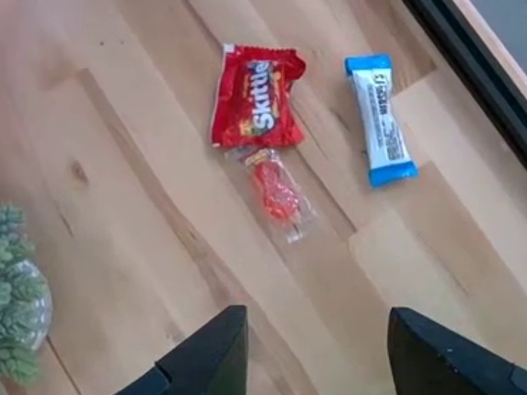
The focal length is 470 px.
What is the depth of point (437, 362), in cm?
8.2
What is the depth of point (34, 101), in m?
0.353
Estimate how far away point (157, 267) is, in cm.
33.7
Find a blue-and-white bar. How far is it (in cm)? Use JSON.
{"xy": [382, 121], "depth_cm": 32.4}
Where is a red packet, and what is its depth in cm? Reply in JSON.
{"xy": [255, 94], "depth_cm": 32.7}
